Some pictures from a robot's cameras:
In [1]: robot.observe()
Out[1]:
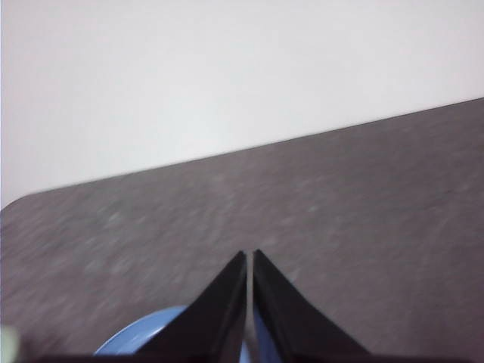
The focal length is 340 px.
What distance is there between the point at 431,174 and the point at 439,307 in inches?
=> 9.5 in.
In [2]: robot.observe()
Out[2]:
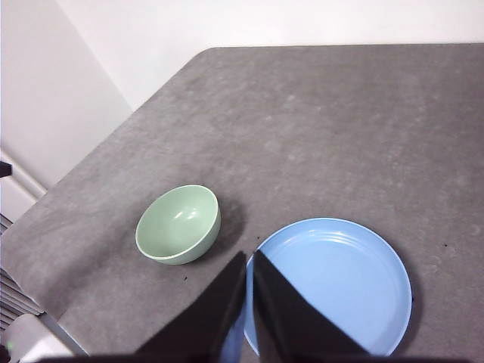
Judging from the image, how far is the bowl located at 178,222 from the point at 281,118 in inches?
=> 11.3 in.
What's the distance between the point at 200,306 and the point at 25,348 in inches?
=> 22.8 in.
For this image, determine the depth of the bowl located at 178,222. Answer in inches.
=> 23.0 in.
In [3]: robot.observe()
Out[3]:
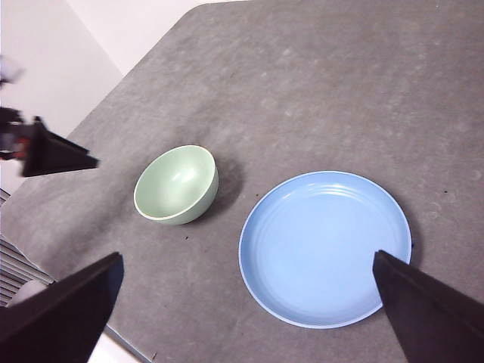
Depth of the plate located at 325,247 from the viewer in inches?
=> 16.4 in.
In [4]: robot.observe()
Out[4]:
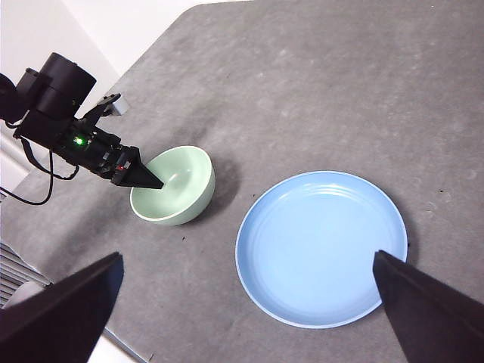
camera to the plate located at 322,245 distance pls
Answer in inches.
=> 16.4 in.
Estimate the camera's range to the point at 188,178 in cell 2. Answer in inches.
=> 26.0 in.
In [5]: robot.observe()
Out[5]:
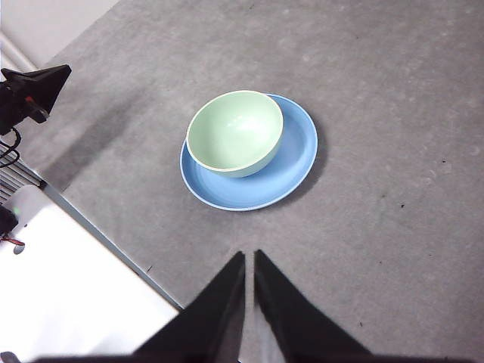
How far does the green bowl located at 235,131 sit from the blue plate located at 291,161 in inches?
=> 4.0 in.
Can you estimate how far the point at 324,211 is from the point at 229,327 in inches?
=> 14.3 in.
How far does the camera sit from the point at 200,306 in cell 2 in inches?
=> 3.3 in.
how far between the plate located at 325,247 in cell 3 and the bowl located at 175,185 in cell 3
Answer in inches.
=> 11.0 in.
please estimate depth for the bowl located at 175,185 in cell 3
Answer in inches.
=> 22.8 in.
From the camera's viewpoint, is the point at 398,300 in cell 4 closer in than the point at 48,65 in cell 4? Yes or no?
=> Yes.
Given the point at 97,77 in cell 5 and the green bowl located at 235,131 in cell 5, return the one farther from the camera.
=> The point at 97,77 in cell 5.
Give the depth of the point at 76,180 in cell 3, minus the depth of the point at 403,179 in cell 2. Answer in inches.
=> 8.0 in.
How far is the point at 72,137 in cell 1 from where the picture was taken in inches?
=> 33.2 in.
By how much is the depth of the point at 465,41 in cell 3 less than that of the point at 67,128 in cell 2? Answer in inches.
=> 33.9 in.
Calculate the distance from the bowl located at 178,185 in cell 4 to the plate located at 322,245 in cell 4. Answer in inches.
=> 10.4 in.
